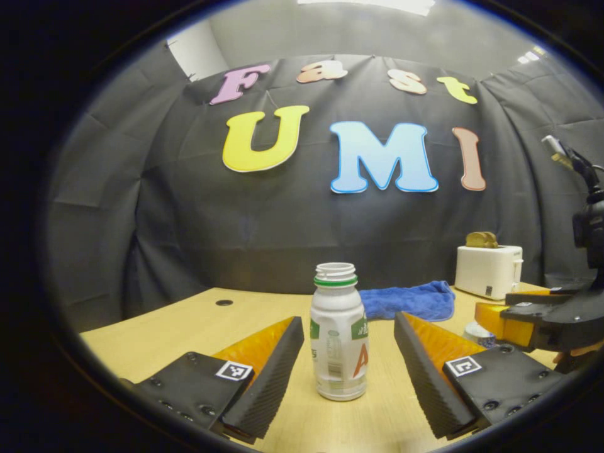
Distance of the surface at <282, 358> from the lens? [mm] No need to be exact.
95
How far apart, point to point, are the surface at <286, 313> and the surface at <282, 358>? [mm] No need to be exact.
417
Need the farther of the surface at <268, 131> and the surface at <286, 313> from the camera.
surface at <268, 131>
